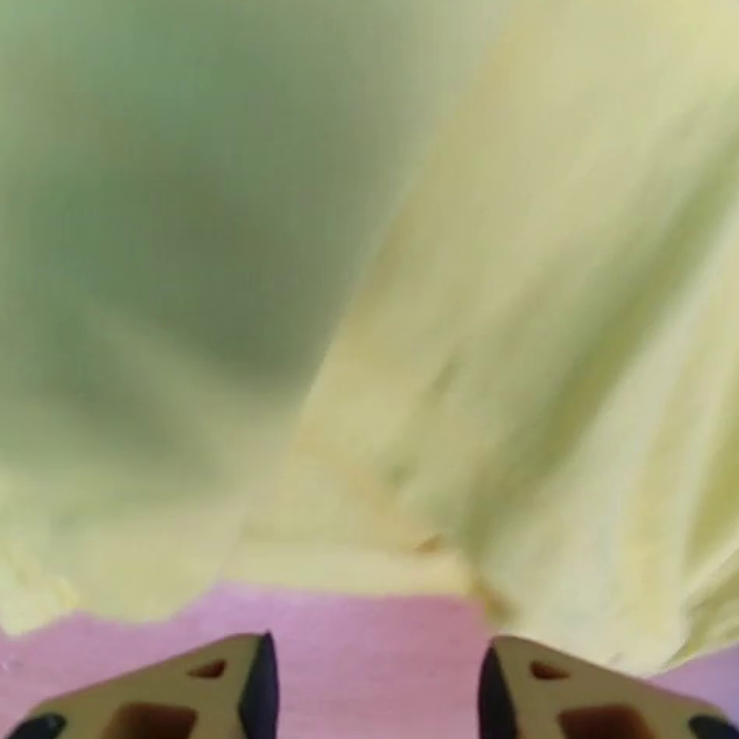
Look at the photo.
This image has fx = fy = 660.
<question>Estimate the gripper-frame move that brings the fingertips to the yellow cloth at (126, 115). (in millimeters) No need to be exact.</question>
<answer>52 mm to the left, 72 mm up and 64 mm forward.</answer>
